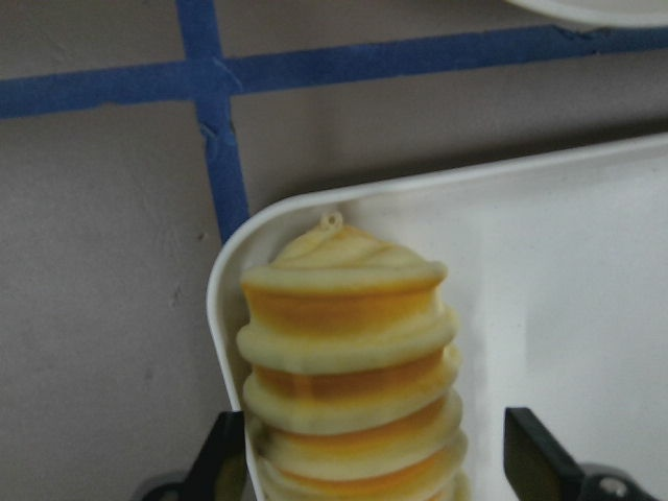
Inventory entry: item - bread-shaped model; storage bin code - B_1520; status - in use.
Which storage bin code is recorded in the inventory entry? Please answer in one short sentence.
The recorded storage bin code is B_1520.
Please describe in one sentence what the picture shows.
A cream and orange-brown, spiral-ridged object resembling a bread roll lies in a white tray on a grey surface marked with blue tape, with dark gripper fingers visible at the bottom edge.
dist the spot at (349, 86) to the bread at (346, 356) in inches?
3.0 inches.
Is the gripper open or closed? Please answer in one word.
Open
Camera distance of the spot at (523, 215) in inches?
6.3 inches.
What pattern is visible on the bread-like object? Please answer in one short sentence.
It has raised cream ridges alternating with orange-brown bands.
